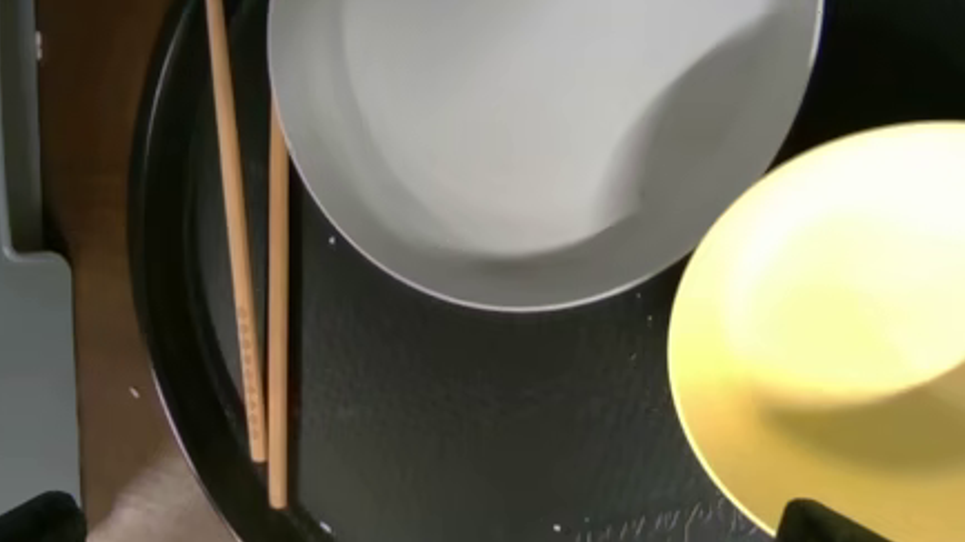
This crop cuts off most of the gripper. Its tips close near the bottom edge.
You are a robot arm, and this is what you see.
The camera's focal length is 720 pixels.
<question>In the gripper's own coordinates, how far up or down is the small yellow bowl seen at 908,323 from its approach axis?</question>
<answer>3.4 cm down</answer>
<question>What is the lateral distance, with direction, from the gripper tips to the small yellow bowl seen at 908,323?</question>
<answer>14.6 cm right</answer>
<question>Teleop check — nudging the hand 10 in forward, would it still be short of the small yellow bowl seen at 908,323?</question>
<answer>Nope</answer>
